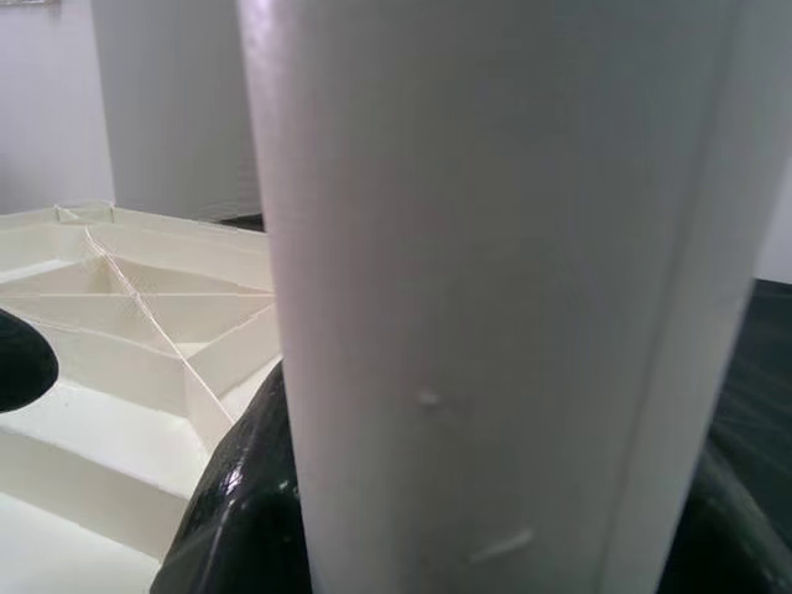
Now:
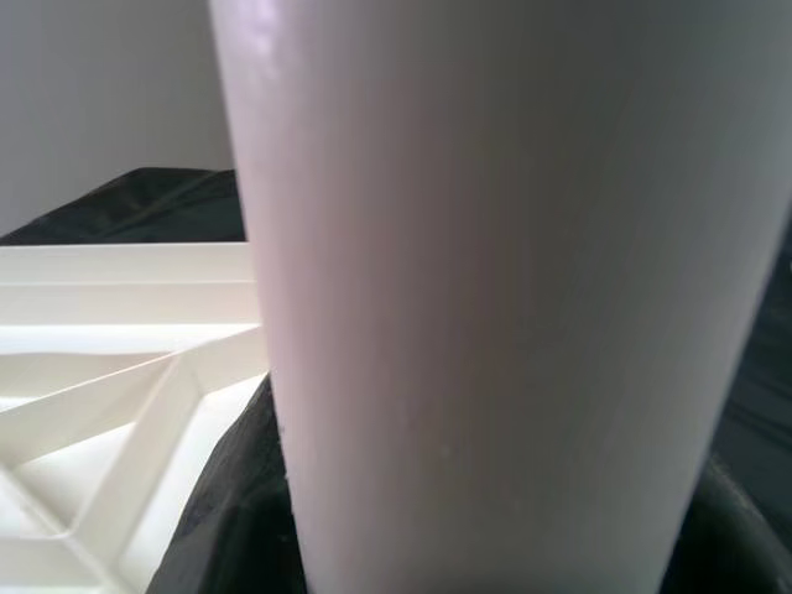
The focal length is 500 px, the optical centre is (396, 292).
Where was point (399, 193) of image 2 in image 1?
out of view
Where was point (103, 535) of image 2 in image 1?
[202, 375]
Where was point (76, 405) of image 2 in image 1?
[208, 304]
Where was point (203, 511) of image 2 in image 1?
on the gripper
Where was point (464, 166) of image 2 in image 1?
out of view
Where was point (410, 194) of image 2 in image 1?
out of view
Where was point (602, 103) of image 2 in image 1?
out of view
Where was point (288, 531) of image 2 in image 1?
on the gripper
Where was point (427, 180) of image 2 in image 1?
out of view
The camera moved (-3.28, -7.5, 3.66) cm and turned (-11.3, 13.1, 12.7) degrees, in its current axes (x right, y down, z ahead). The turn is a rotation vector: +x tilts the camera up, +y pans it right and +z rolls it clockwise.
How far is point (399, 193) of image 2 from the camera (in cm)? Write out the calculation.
In image 1: out of view, so can't triangulate
Depth ≈ 4.3 cm
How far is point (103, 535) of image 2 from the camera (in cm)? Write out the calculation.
In image 1: (202, 375)
Lens distortion: small
Corrected for the turn = (202, 375) rotated by (11.3, -13.1, -12.7) degrees = (78, 338)
Shift in y = 338 − 535 = -197 px
Pixels from centre = 338 − 292 = 46 px
Depth = (focal length × move down − pixels from centre × move ahead) / shift = (500 × (-7.5) − 46 × 3.66) / (-197) = (-3750 − 168.36) / (-197) = -3918.36 / (-197) = 19.9 cm
